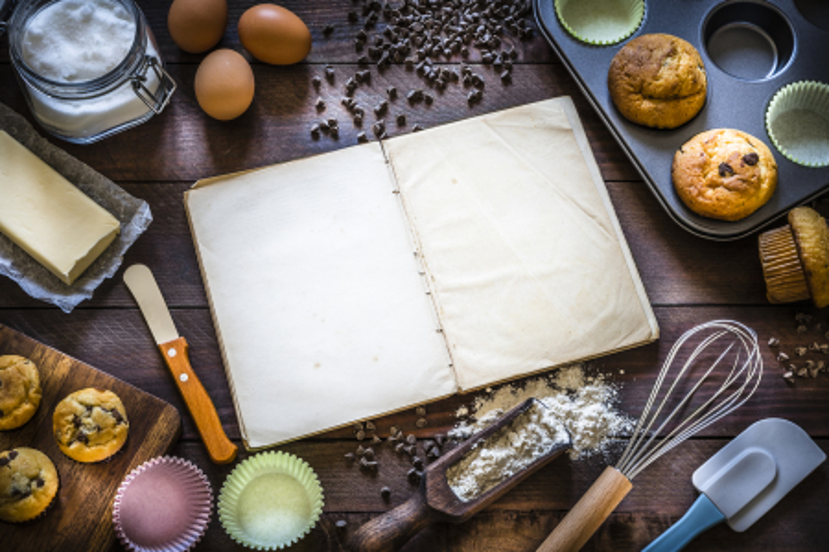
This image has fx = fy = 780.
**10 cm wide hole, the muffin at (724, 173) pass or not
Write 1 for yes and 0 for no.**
1

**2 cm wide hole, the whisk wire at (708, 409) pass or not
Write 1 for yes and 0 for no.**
0

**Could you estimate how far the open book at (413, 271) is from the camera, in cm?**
About 58.3 cm.

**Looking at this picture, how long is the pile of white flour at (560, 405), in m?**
0.127 m, roughly.

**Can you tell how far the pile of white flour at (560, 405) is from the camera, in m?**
0.567 m or so.

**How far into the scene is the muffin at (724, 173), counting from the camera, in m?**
Approximately 0.557 m.

